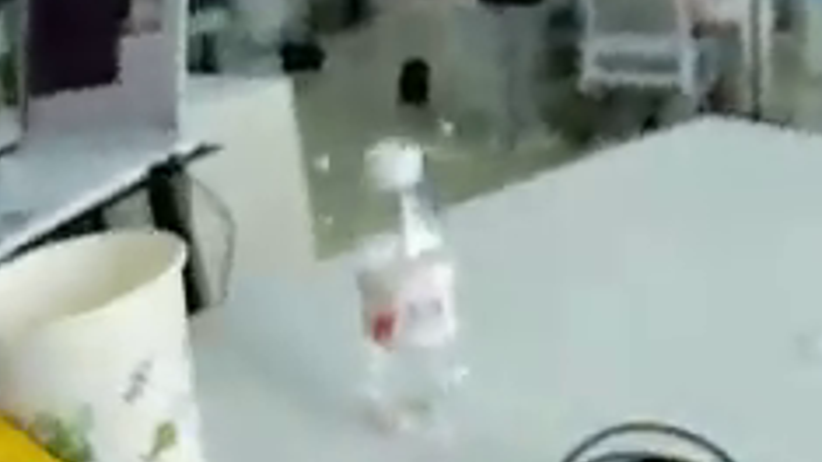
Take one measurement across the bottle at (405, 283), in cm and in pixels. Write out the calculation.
Physical span ~ 5.5 cm
Edge pixels: (358, 287), (452, 281)
Apparent span = sqrt((452 - 358)**2 + (287 - 281)**2) = 94 px
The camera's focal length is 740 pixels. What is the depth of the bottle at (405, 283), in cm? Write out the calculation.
Depth = focal length * physical span / apparent span = 740 * 5.5 / 94 = 43.3 cm
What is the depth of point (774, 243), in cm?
67.3
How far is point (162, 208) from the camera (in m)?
0.866
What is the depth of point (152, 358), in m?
0.180
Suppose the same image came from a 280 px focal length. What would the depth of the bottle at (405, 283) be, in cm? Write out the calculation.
Depth = focal length * physical span / apparent span = 280 * 5.5 / 94 = 16.4 cm
